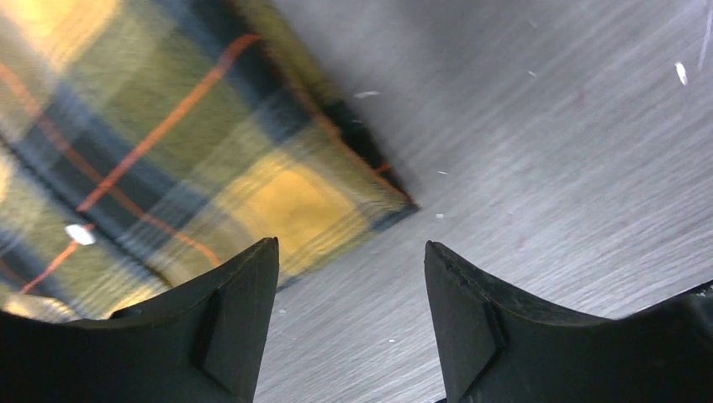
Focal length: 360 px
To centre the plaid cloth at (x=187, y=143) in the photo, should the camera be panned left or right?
Left.

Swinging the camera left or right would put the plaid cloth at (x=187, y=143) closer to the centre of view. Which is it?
Left.

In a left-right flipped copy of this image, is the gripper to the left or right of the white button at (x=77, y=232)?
Left.

